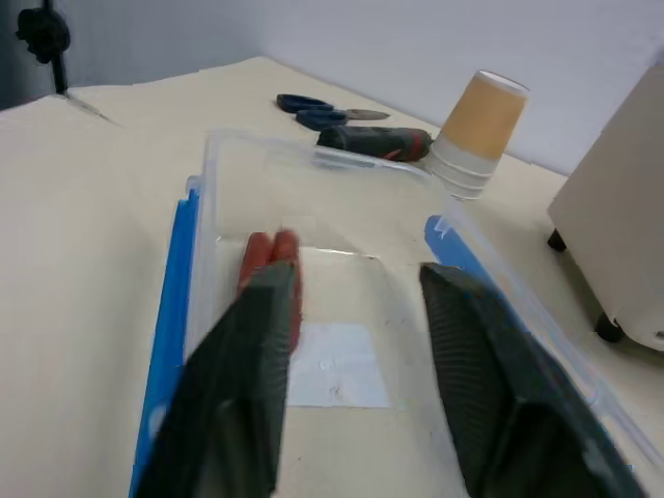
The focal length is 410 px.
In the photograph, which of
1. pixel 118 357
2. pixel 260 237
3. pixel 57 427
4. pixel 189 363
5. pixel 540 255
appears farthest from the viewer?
pixel 540 255

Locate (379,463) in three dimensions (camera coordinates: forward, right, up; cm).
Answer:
(16.2, 2.0, -8.3)

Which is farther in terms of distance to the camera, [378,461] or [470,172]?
[470,172]

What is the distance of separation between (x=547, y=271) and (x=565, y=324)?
6.8cm

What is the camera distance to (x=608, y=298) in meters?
0.28

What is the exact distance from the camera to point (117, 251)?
230 mm

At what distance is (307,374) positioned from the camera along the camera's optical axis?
19.0 cm

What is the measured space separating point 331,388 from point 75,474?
0.332ft

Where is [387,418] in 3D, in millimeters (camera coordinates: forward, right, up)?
(182, 26, -73)

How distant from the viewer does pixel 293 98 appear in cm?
52.2

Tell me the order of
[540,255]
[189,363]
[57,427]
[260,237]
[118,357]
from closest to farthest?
[189,363]
[57,427]
[118,357]
[260,237]
[540,255]

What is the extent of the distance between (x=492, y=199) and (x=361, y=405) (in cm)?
32.7

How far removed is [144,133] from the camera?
0.35 meters

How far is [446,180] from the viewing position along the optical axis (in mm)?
435

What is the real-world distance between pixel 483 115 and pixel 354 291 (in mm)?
260

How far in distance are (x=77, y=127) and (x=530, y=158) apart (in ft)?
1.97

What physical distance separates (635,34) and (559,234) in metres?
0.36

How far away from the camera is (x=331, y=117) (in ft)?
1.67

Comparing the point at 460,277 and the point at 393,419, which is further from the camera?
the point at 393,419

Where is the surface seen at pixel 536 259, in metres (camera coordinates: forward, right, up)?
(0.348, 0.179, -0.005)

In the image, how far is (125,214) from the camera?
0.844 ft

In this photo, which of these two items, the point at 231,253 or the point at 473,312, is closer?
the point at 473,312

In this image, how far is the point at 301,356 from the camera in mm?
197
